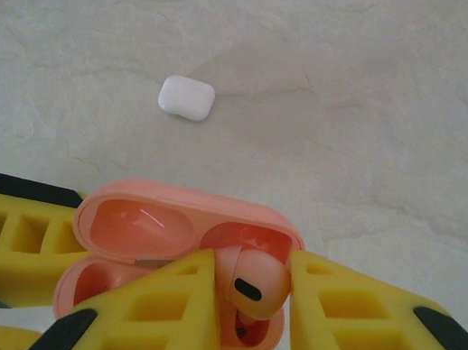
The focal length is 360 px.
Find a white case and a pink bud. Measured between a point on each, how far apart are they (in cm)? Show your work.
White case: pixel (186, 96), depth ≈ 39.0 cm
Pink bud: pixel (253, 282), depth ≈ 8.3 cm
Difference across the image ≈ 10.5 cm
Depth difference = 39.0 - 8.3 = 30.7 cm
Straight-line distance = √(difference across the image² + depth difference²) = √(10.5² + 30.7²) = 32.4 cm
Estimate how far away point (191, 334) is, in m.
0.056
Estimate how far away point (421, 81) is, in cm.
41.9
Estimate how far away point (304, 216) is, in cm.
37.0
